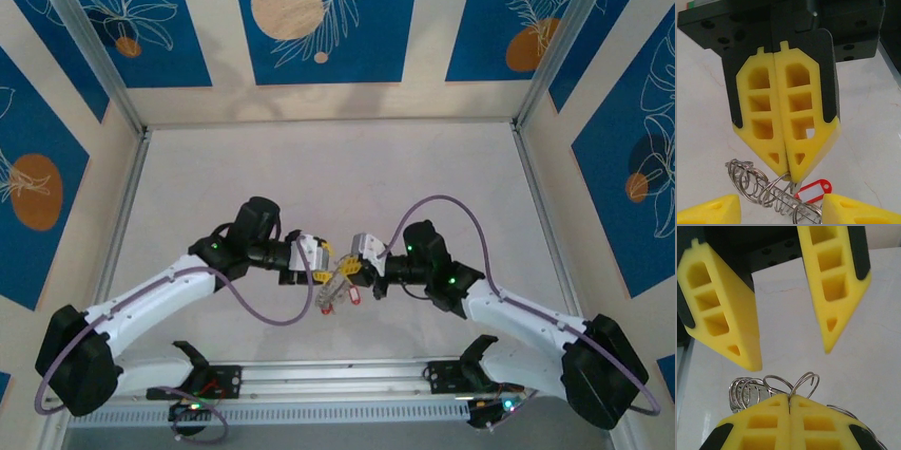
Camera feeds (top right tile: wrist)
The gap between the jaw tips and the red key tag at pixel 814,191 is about 186 mm.
